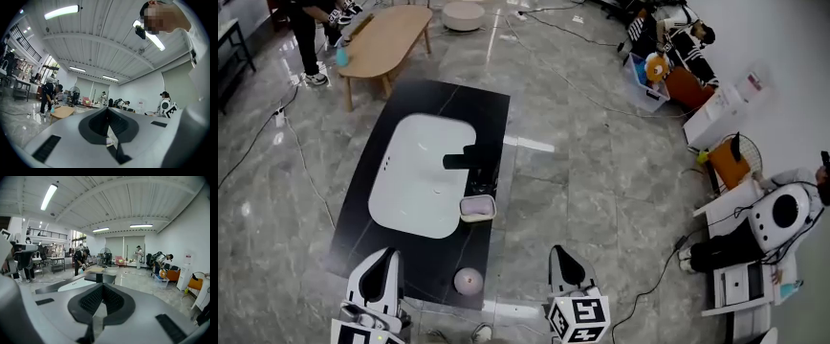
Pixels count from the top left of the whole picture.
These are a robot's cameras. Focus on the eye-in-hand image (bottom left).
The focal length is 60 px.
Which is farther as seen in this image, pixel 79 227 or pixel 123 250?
pixel 123 250

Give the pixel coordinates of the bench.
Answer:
(53,287)

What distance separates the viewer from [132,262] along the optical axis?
157.08 inches

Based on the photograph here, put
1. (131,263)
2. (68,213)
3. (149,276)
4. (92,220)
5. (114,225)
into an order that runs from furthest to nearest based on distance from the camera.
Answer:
(131,263) → (114,225) → (92,220) → (149,276) → (68,213)

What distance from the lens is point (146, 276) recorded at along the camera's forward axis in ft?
7.460

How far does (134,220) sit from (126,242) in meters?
2.138

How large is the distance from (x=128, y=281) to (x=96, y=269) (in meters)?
1.355

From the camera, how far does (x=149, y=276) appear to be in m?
2.268

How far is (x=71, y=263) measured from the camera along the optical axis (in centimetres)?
340.5

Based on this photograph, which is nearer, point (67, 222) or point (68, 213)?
point (68, 213)

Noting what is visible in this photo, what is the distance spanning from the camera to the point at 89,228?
128.96 inches

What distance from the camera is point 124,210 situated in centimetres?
172.2

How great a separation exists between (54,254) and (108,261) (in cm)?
374.4

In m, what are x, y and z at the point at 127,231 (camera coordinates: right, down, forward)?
(1.780, -2.273, 3.891)

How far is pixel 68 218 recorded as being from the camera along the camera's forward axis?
7.096ft

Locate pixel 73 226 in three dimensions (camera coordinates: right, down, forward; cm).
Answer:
(-211.1, -223.6, 301.8)

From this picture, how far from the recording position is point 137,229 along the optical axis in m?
3.384

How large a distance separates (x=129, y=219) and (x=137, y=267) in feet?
9.997
